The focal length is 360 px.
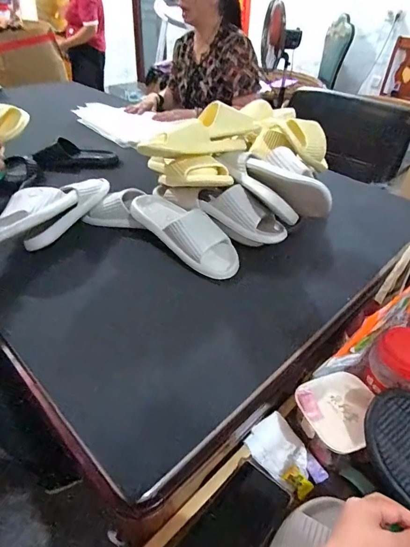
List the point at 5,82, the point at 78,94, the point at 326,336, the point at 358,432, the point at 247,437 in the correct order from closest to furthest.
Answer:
the point at 358,432 → the point at 247,437 → the point at 326,336 → the point at 78,94 → the point at 5,82

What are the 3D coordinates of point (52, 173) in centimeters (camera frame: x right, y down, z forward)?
(-40.0, -26.1, 94.5)

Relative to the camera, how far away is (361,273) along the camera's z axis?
2.244 ft

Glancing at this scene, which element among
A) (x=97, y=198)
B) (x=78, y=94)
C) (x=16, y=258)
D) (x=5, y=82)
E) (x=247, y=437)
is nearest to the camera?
(x=247, y=437)

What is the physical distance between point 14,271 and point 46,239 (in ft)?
0.265

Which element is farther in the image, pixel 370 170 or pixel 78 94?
pixel 78 94

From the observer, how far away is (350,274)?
2.205 ft

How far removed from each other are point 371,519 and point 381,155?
1.199m

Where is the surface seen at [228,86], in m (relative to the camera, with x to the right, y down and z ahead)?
(0.094, -0.740, 1.425)

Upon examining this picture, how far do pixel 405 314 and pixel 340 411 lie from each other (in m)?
0.179

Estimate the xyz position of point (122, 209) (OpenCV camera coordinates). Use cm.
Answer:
(-17.3, -13.4, 75.3)

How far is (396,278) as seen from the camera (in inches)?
20.13

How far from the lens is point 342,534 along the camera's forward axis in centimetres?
34.4

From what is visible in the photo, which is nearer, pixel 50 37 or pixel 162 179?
pixel 162 179

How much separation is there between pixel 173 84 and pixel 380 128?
3.169ft

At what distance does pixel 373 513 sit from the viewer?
14.06 inches

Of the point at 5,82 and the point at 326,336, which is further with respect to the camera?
the point at 5,82

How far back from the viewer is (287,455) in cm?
50.7

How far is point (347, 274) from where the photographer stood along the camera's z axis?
67.1 centimetres

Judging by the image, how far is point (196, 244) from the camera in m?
0.650

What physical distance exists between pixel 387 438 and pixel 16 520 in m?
0.968

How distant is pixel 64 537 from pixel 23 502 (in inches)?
5.84

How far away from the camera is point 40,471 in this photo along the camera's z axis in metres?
0.972
